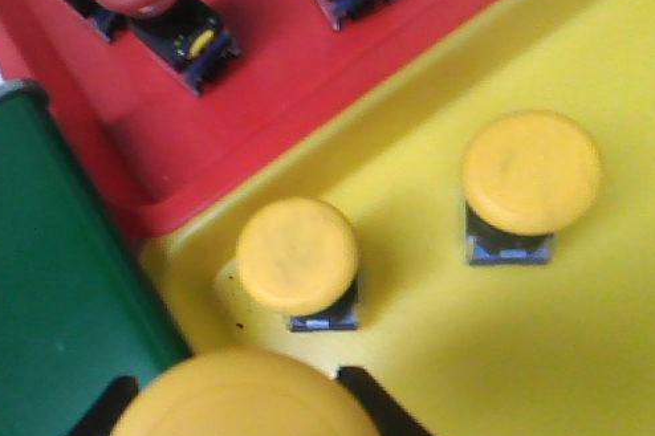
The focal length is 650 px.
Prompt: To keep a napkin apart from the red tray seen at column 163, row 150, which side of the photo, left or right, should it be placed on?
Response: right

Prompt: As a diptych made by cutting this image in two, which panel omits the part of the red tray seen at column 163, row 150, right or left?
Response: right

